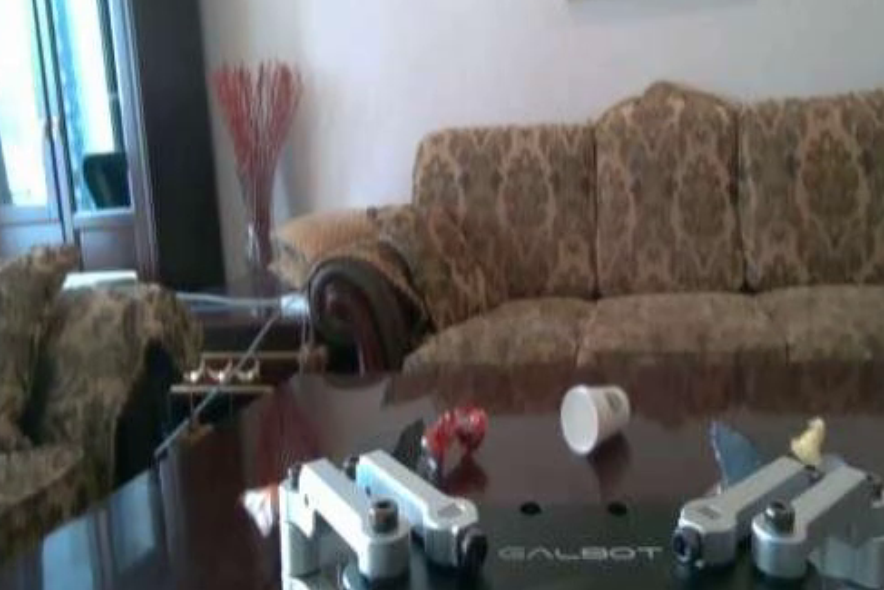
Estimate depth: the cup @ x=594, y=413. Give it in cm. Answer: About 89.3 centimeters.
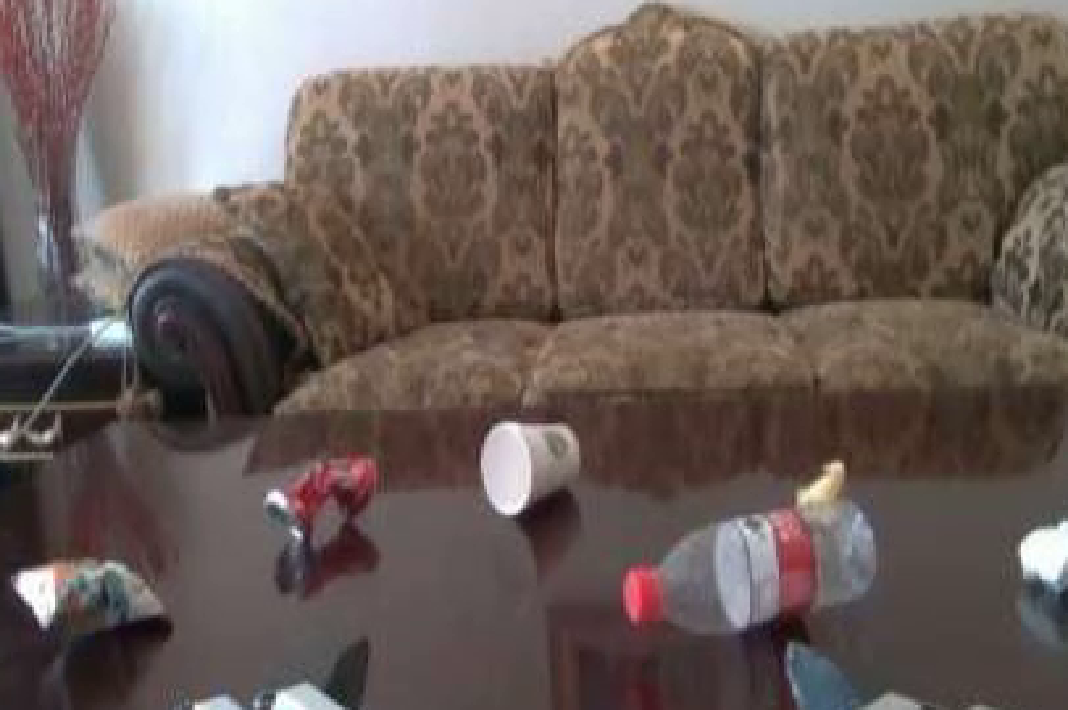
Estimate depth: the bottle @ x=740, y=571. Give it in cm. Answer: About 66.8 centimeters.
